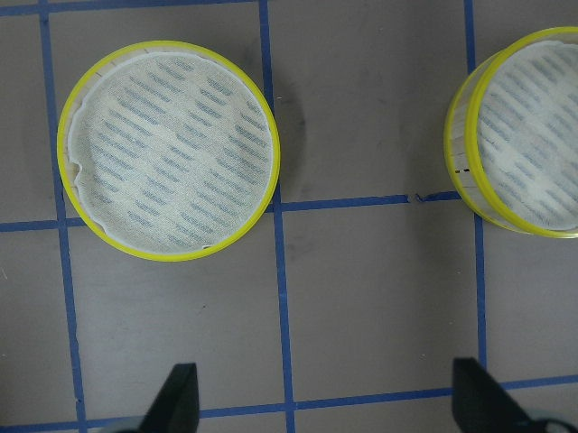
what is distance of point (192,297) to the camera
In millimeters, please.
roughly 486 millimeters

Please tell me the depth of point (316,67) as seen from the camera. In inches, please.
roughly 19 inches

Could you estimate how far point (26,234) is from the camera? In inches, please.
roughly 19 inches

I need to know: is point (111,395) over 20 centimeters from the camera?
yes

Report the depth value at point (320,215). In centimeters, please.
roughly 49 centimeters

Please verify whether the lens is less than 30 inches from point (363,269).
yes

